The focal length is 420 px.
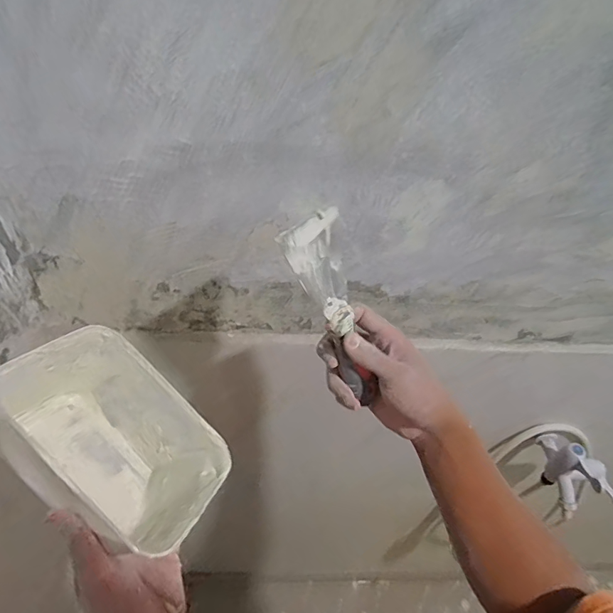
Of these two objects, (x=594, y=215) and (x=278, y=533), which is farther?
(x=278, y=533)

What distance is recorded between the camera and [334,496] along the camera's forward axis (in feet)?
4.65

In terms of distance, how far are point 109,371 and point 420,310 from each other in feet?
1.32

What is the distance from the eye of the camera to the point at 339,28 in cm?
36.9

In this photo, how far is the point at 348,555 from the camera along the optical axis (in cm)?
138.2

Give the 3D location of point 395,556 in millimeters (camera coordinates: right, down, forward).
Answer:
(287, 811, 1377)

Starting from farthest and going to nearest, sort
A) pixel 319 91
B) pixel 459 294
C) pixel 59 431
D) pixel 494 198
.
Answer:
pixel 459 294, pixel 494 198, pixel 319 91, pixel 59 431

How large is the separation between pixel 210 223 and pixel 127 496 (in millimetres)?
288

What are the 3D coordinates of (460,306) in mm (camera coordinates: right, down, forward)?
(216, 0, 596)

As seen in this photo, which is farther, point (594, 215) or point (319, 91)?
point (594, 215)

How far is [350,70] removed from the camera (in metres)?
0.39

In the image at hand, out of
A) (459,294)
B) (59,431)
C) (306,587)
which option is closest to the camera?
(59,431)

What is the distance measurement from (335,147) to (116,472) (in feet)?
1.22

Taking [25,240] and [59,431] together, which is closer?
[59,431]

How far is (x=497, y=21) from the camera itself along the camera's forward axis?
0.37m

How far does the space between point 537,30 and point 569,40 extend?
3.4cm

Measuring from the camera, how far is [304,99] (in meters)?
0.40

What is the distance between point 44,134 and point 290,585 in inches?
55.72

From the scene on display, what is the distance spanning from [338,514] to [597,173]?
4.186 feet

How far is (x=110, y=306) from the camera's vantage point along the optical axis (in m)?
0.56

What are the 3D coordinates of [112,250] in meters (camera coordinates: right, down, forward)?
(-0.232, -0.067, 0.507)

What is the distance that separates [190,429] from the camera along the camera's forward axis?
383 mm

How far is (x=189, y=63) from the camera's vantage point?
380 mm
